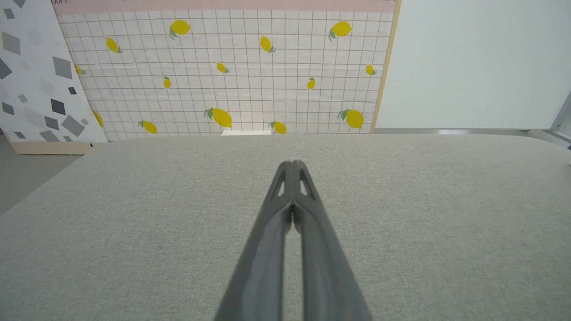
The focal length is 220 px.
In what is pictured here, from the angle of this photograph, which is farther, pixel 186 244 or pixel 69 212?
pixel 69 212

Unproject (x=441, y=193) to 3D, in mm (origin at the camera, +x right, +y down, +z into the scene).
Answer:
(222, 56, 303)

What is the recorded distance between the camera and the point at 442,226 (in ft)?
0.83

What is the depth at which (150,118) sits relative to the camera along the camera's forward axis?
1.01m

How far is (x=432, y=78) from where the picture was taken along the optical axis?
3.516ft

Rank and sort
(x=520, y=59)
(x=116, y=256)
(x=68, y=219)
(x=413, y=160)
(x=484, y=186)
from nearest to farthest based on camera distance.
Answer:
1. (x=116, y=256)
2. (x=68, y=219)
3. (x=484, y=186)
4. (x=413, y=160)
5. (x=520, y=59)

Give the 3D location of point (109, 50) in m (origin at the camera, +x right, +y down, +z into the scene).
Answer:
(-0.690, -0.412, 0.850)

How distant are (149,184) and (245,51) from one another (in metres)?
0.69

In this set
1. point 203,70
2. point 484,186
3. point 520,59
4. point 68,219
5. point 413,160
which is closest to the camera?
point 68,219

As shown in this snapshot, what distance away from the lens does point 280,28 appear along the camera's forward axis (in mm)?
814

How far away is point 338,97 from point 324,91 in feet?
0.21

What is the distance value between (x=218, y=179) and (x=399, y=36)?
3.480 ft

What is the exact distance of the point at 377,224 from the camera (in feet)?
0.84

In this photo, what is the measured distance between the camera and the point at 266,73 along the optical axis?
0.90m

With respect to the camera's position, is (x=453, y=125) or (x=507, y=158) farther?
(x=453, y=125)

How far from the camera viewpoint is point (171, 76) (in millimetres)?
907

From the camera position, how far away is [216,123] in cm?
102.0

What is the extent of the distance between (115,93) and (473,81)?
1.71 metres

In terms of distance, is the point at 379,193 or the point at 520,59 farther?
the point at 520,59

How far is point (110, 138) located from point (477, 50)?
181.3cm

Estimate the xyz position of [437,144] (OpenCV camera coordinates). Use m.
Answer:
(0.308, -0.018, 0.433)

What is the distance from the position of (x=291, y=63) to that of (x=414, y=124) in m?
0.79

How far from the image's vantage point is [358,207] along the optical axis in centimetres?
28.0
